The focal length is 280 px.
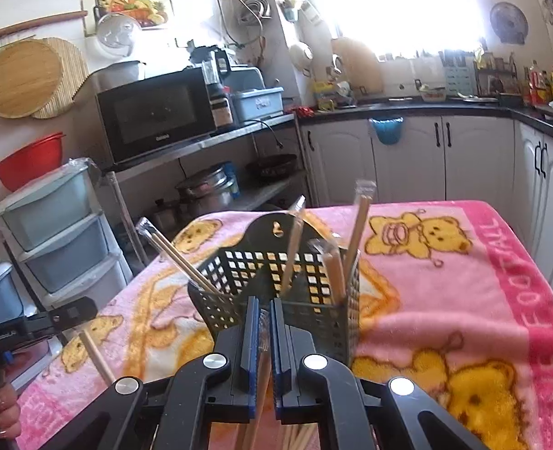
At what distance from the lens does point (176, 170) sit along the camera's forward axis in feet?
4.543

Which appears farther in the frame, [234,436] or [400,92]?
[400,92]

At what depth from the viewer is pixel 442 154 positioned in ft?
4.098

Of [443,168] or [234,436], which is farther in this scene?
[443,168]

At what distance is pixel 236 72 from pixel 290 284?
155.2 cm

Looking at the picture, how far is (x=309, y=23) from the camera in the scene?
5.723 feet

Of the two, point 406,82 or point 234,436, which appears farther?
point 406,82

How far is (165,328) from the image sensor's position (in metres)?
0.401

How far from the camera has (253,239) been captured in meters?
0.322

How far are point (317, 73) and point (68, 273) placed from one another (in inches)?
80.34

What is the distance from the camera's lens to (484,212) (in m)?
0.499

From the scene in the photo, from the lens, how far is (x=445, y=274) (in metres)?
0.371

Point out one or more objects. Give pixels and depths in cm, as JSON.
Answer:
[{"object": "dark perforated utensil basket", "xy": [289, 284], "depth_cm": 26.8}, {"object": "microwave", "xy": [156, 115], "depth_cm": 83.9}, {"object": "pink bear blanket", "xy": [471, 302], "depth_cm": 30.2}]

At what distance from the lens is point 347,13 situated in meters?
1.653

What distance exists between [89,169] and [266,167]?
97.5 cm

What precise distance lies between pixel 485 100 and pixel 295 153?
4.042ft

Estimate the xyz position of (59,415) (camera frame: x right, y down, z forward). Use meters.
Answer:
(-0.310, 0.271, 0.238)

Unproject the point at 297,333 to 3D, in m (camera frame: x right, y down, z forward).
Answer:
(0.008, 0.039, 0.095)
